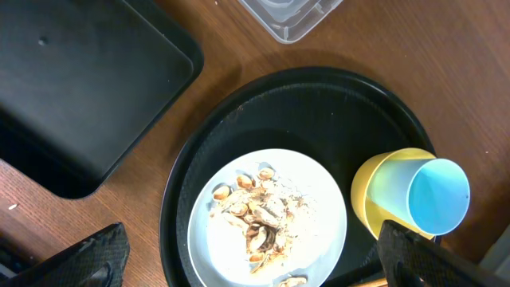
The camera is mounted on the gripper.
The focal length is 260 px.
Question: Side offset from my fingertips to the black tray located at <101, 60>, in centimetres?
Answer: Approximately 15.6 centimetres left.

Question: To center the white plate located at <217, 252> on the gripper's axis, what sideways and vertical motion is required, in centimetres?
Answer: Move 4.4 centimetres left and 17.0 centimetres down.

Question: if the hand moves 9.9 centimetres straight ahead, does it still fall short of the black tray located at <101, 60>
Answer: yep

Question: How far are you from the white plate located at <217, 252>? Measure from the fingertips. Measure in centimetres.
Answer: About 22.5 centimetres straight-line.

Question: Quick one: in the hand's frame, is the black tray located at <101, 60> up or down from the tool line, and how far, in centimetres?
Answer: It's 3.3 centimetres up.

